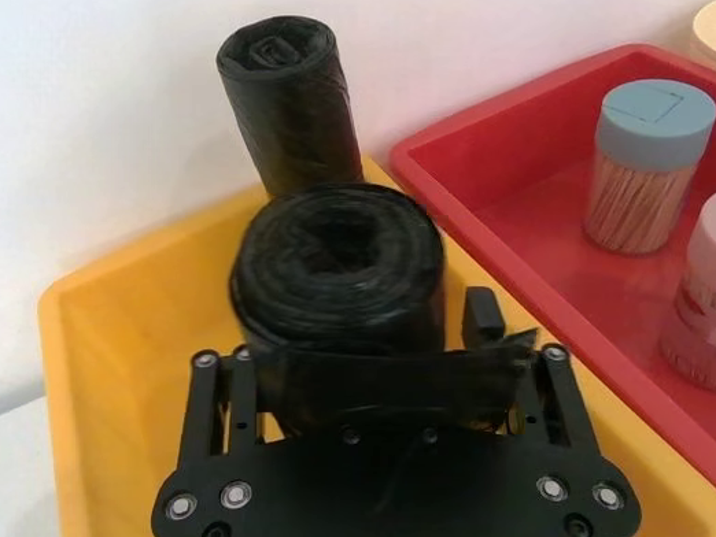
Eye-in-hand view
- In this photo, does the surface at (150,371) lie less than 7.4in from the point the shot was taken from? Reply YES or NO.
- NO.
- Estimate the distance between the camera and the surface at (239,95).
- 7.2in.
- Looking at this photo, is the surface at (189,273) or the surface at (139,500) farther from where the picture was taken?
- The surface at (189,273).
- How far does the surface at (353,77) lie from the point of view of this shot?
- 11.0in.
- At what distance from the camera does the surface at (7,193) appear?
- 9.8in.
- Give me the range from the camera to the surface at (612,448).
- 6.7in.
